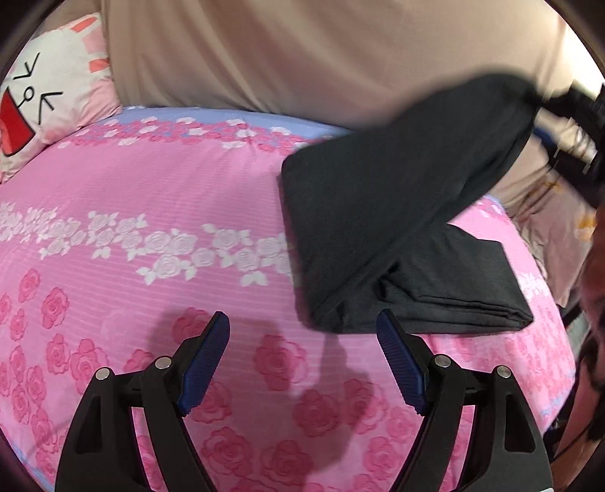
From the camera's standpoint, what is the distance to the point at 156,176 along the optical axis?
0.762 feet

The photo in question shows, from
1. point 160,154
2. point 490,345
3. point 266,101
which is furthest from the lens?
point 266,101

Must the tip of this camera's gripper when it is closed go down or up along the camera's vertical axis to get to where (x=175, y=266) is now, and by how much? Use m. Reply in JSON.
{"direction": "up", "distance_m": 0.025}

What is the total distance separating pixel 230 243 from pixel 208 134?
25.5cm

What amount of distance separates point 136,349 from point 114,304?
0.042 metres

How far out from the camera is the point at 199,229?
0.198m

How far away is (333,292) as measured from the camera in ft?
0.492

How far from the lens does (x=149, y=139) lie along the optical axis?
29.0 centimetres

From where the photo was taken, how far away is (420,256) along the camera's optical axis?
211 mm

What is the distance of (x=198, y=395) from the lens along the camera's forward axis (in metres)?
0.067

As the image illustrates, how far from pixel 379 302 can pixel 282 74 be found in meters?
0.442

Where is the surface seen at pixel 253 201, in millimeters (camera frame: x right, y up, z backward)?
(-54, 56, -242)

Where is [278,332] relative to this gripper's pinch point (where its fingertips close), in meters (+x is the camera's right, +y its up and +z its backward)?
(-0.017, -0.020, -0.027)

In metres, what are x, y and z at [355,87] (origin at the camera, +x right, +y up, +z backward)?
(0.101, 0.325, -0.359)

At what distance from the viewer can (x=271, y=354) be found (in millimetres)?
145

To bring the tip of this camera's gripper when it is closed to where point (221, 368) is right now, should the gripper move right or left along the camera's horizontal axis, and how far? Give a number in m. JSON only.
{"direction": "left", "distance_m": 0.052}

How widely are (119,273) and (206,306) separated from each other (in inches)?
3.28

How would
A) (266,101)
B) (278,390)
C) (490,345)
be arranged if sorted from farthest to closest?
(266,101) → (490,345) → (278,390)

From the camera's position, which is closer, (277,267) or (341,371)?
(341,371)

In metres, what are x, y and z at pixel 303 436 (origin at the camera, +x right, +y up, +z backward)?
(0.000, -0.113, -0.112)

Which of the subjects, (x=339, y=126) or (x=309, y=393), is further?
(x=339, y=126)

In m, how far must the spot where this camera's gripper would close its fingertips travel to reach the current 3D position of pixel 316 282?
0.040

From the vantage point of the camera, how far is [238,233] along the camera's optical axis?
0.680 ft

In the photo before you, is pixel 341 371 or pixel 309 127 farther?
pixel 309 127

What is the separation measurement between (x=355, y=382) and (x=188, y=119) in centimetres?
49.5

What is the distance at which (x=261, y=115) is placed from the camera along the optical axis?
0.439 m

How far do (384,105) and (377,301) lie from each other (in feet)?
1.387
